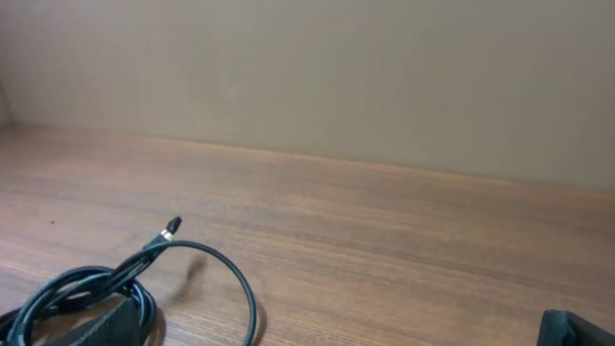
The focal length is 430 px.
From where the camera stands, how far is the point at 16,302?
409 millimetres

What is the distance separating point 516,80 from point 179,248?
0.460 metres

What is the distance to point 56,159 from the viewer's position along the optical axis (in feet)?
2.437

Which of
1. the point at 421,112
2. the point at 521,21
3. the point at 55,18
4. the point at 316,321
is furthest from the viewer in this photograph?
the point at 55,18

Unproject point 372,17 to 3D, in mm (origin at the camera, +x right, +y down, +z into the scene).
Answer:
(91, -213, 574)

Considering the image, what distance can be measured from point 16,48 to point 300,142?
0.629m

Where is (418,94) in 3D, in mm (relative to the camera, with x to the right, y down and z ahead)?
(158, -111, 590)

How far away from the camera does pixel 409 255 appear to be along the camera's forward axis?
16.96 inches

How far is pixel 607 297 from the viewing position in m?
0.352

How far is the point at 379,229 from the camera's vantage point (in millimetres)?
482

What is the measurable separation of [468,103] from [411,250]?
0.799ft

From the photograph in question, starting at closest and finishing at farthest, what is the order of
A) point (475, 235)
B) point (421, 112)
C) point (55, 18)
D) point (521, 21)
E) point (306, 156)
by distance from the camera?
1. point (475, 235)
2. point (521, 21)
3. point (421, 112)
4. point (306, 156)
5. point (55, 18)

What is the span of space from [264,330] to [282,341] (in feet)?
0.066

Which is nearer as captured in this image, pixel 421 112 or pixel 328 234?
pixel 328 234

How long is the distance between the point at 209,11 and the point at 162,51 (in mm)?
126

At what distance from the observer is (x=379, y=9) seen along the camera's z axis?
0.566m

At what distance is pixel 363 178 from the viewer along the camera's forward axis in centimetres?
60.6

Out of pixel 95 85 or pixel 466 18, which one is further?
pixel 95 85

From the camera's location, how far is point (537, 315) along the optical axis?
1.116ft

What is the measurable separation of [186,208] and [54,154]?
1.189ft

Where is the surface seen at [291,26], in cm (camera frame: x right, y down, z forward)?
(-2.1, -21.5, 62.9)

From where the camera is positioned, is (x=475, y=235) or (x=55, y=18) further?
(x=55, y=18)

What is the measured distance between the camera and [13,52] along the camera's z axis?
0.899 meters
